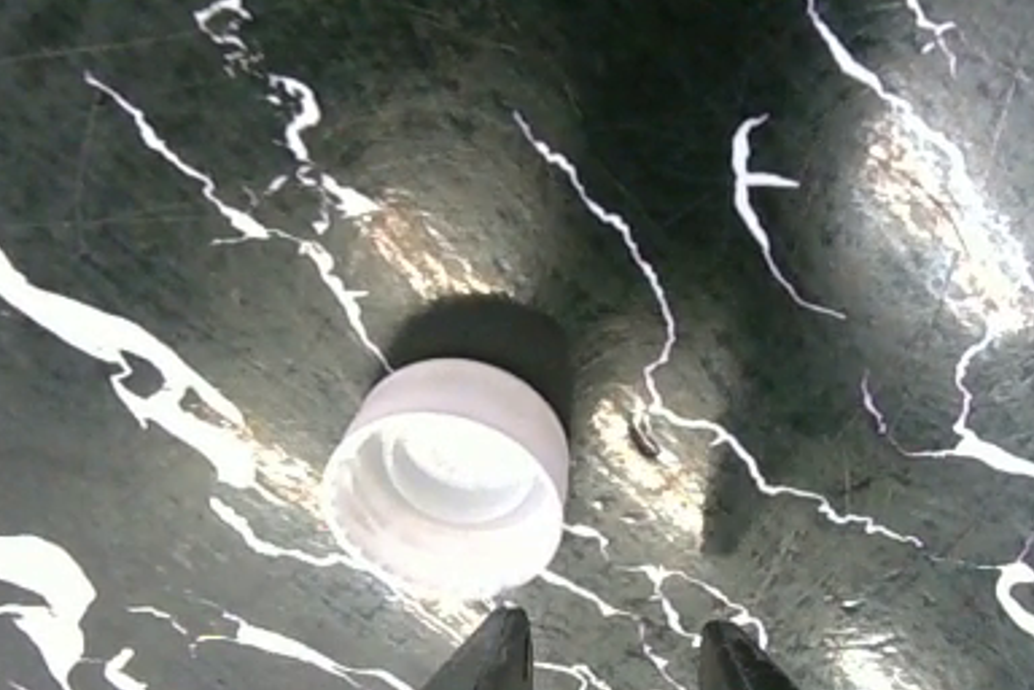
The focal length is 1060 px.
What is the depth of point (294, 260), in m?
0.131
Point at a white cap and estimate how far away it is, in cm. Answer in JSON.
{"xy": [442, 481], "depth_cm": 14.2}
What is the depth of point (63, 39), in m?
0.116
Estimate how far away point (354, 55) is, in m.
0.115
